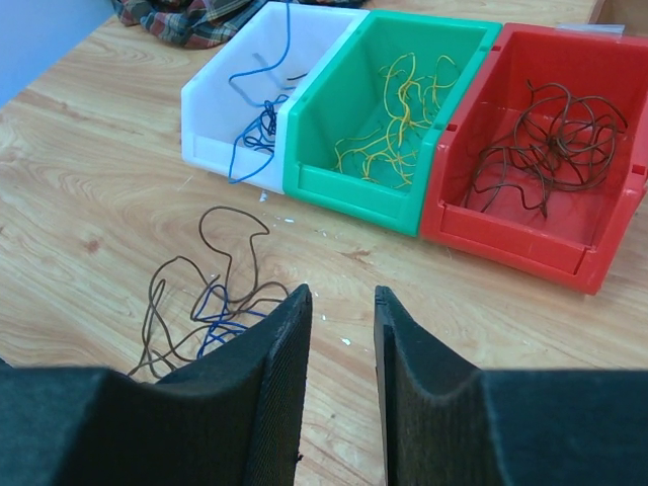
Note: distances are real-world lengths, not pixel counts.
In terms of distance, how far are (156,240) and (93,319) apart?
0.276ft

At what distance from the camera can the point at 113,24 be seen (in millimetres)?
698

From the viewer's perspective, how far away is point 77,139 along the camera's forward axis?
21.48 inches

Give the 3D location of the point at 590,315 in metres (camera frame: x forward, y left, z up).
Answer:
(0.269, -0.174, -0.047)

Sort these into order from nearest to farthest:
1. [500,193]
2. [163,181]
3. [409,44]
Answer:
[500,193]
[409,44]
[163,181]

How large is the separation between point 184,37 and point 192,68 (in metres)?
0.053

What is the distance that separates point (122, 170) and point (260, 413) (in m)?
0.476

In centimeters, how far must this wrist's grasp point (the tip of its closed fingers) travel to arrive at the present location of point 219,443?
9.6

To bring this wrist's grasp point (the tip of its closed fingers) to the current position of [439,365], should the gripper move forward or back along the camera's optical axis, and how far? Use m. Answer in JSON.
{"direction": "back", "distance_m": 0.069}

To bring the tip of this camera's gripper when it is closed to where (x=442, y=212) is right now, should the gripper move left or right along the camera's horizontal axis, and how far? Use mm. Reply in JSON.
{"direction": "right", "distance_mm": 73}

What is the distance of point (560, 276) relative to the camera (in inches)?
10.10

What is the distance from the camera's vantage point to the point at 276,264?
0.362 metres

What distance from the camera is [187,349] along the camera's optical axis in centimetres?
34.1

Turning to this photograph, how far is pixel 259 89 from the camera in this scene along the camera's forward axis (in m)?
0.464

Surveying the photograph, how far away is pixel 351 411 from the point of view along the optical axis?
0.281m

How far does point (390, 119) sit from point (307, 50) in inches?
4.99

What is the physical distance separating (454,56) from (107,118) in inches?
16.54

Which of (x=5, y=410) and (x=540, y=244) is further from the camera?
(x=540, y=244)

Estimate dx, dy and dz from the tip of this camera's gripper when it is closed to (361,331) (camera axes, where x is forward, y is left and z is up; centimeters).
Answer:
(16.0, -2.0, -4.4)

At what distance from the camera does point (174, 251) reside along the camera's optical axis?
0.401 m

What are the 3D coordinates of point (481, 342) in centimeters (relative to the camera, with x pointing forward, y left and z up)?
(28.0, -10.5, -6.6)

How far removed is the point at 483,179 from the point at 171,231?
282mm

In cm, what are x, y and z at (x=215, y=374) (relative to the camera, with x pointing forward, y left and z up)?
(7.7, 1.9, -2.3)

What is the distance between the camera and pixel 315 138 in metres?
0.359

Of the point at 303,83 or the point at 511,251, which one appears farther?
the point at 303,83

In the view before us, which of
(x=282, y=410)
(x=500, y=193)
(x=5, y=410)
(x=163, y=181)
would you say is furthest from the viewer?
(x=163, y=181)

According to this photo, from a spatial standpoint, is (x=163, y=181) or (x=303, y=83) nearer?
(x=303, y=83)
